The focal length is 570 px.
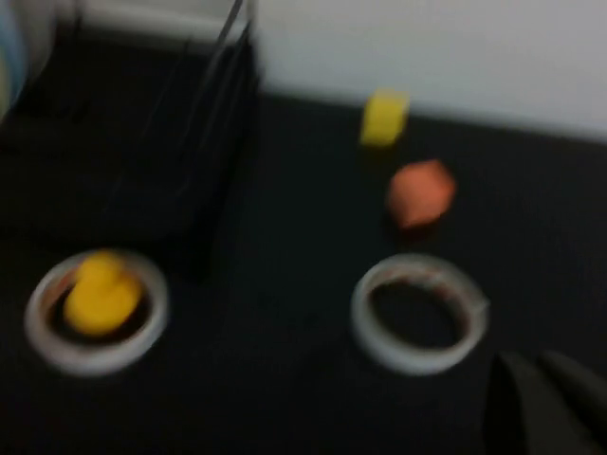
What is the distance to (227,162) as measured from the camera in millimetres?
524

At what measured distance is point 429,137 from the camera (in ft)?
1.962

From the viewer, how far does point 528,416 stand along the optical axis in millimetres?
91

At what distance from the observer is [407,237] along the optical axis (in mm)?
504

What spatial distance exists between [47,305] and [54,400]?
7.0cm

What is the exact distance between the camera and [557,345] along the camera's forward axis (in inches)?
17.48

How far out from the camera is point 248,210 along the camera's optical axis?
50.9 centimetres

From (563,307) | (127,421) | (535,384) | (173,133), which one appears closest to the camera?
(535,384)

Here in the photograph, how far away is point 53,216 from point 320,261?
0.219m

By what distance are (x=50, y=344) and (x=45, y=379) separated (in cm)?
2.4

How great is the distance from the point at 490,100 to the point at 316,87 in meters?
0.193

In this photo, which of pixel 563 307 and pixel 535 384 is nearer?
pixel 535 384

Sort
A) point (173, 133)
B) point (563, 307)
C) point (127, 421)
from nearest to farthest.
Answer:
point (127, 421)
point (563, 307)
point (173, 133)

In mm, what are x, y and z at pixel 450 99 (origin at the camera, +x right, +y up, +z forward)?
(165, 156, 641)

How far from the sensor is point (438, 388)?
41.1 cm

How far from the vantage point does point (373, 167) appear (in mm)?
562

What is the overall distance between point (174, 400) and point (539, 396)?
328mm

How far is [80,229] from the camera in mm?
463

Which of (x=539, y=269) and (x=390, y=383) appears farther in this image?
(x=539, y=269)

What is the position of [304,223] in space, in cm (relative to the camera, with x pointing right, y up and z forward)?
(0.3, 1.5, 50.4)

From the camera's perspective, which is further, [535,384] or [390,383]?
[390,383]

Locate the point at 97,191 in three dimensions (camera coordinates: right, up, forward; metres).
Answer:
(-0.164, 0.039, 0.465)

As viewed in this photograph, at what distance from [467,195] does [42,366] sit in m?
0.387
